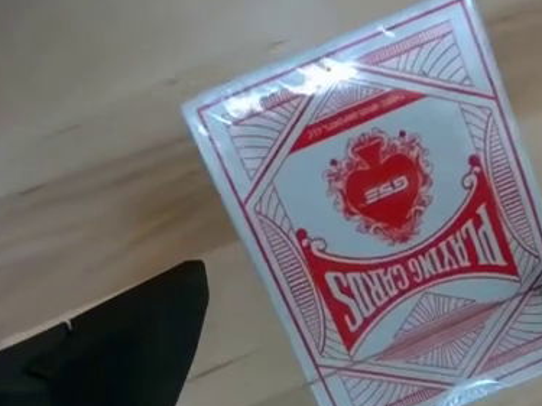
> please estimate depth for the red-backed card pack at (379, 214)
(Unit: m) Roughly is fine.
Around 0.12 m.
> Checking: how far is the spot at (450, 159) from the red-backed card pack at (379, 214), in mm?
Around 22 mm.
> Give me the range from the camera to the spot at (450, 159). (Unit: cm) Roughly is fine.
Around 11 cm.
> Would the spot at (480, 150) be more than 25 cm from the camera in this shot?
Nope.
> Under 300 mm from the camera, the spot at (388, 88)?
Yep.
